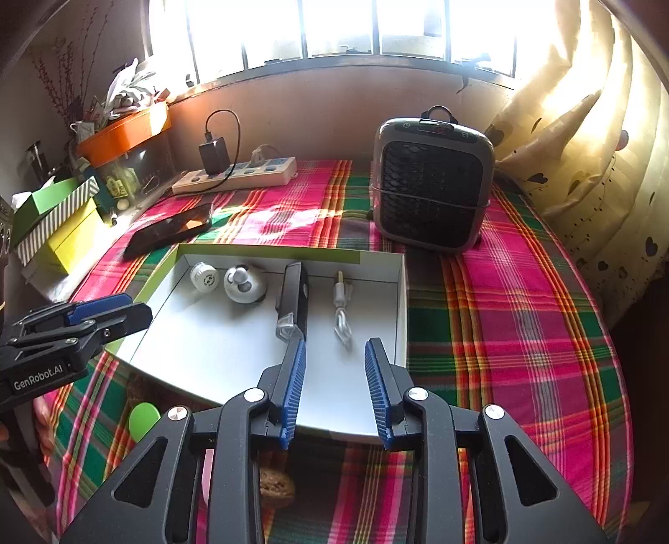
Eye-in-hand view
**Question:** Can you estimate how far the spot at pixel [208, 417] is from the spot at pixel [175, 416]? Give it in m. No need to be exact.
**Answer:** around 0.01 m

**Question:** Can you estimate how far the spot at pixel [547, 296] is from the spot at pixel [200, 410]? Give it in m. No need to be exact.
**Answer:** around 0.35 m

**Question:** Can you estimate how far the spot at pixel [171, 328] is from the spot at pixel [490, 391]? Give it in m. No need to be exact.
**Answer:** around 0.28 m

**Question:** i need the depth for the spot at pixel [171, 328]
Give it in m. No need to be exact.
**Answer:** around 0.21 m

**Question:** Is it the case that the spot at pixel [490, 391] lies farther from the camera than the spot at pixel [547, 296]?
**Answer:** no

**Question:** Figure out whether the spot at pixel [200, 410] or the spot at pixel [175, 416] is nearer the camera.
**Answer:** the spot at pixel [175, 416]

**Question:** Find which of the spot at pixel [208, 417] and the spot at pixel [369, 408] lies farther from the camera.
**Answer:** the spot at pixel [369, 408]

